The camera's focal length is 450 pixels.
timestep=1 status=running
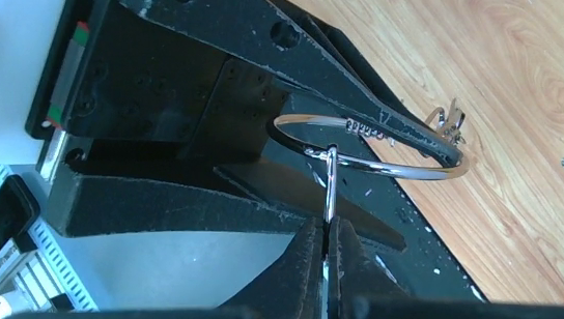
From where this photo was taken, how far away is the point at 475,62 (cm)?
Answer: In camera coordinates, the point at 475,62 has a depth of 40.3 cm.
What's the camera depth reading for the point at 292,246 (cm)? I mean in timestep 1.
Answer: From where the picture was taken, the point at 292,246 is about 10.9 cm away.
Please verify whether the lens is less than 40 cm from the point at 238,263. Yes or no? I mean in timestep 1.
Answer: no
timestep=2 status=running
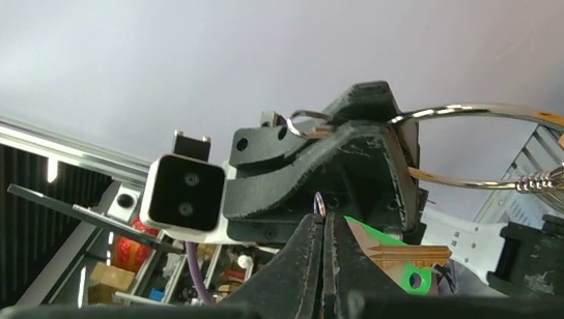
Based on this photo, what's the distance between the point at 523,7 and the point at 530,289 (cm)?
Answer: The Euclidean distance from the point at 523,7 to the point at 530,289 measures 39.4 cm.
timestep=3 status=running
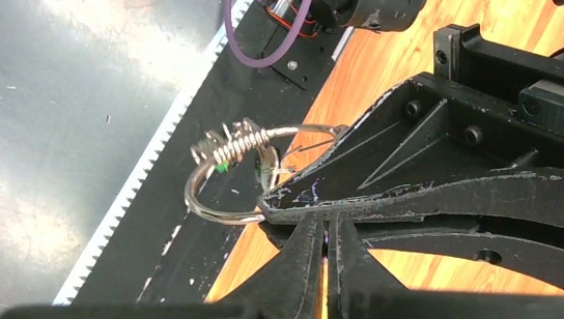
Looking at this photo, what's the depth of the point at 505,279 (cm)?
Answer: The point at 505,279 appears at a camera distance of 63.6 cm.
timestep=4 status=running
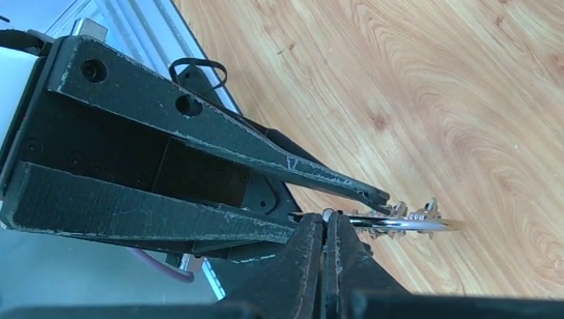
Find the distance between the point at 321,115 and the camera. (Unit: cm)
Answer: Measured from the camera, the point at 321,115 is 45.8 cm away.
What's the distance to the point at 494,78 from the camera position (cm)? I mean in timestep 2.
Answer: From the look of it, the point at 494,78 is 62.6 cm from the camera.
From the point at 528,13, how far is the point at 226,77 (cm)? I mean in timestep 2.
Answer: The distance from the point at 528,13 to the point at 226,77 is 43.4 cm.
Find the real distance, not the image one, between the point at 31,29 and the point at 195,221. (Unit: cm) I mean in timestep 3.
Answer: The distance of the point at 31,29 from the point at 195,221 is about 23.3 cm.
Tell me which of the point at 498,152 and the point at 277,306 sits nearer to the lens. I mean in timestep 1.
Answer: When the point at 498,152 and the point at 277,306 are compared by distance to the camera, the closer is the point at 277,306.
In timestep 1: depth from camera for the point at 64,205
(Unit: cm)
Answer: The estimated depth of the point at 64,205 from the camera is 13.0 cm.
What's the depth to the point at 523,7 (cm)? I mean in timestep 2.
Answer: The point at 523,7 sits 56.9 cm from the camera.
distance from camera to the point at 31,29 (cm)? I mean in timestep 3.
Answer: The depth of the point at 31,29 is 42.4 cm.
